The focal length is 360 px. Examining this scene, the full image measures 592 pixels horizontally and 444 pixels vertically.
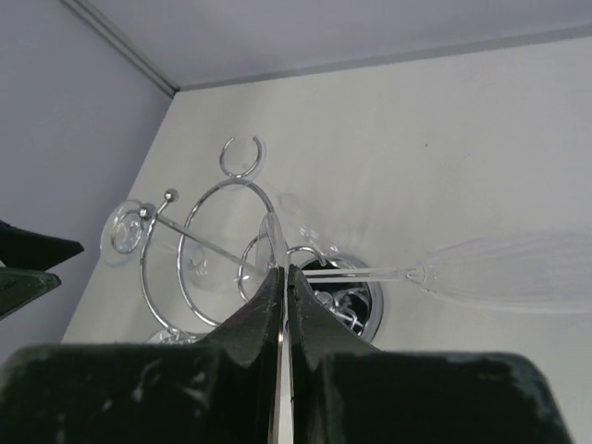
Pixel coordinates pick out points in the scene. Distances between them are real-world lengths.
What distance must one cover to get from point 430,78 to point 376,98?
8.7 cm

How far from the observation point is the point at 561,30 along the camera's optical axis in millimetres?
496

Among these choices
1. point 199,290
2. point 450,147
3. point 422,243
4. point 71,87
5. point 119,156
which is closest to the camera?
point 422,243

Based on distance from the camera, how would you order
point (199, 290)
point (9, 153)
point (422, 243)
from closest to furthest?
point (422, 243) → point (199, 290) → point (9, 153)

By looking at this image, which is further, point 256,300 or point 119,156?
point 119,156

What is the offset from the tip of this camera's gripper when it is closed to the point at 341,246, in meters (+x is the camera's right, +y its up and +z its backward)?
(0.070, -0.011, -0.379)

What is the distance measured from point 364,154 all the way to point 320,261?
0.601 feet

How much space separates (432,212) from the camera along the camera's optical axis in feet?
1.580

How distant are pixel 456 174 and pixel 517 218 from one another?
0.317 feet

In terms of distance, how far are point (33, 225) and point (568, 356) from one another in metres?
0.915

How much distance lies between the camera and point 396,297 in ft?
1.511

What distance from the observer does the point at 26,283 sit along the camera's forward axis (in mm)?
328

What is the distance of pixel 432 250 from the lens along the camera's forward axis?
1.515ft

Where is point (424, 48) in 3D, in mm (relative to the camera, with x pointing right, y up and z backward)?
(214, 295, -601)

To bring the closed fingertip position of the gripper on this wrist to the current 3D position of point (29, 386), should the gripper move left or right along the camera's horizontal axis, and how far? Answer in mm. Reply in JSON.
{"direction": "left", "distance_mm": 20}

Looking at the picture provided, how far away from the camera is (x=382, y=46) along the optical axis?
62.9 centimetres

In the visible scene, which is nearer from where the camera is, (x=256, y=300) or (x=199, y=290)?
(x=256, y=300)

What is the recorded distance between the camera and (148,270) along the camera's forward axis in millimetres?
712

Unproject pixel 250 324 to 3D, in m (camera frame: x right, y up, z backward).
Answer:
(-0.011, -0.024, -0.087)

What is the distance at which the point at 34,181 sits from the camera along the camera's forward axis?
0.739 metres

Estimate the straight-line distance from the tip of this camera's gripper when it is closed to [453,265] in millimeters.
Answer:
351

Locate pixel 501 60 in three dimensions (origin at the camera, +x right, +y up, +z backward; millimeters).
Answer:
(298, 238, -518)

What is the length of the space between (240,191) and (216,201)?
0.177ft

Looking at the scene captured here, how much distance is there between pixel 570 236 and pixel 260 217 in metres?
0.430

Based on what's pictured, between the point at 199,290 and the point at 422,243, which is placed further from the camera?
the point at 199,290

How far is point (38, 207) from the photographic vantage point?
75.0 centimetres

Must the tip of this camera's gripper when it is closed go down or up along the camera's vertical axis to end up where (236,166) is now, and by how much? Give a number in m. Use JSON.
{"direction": "up", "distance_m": 0.076}
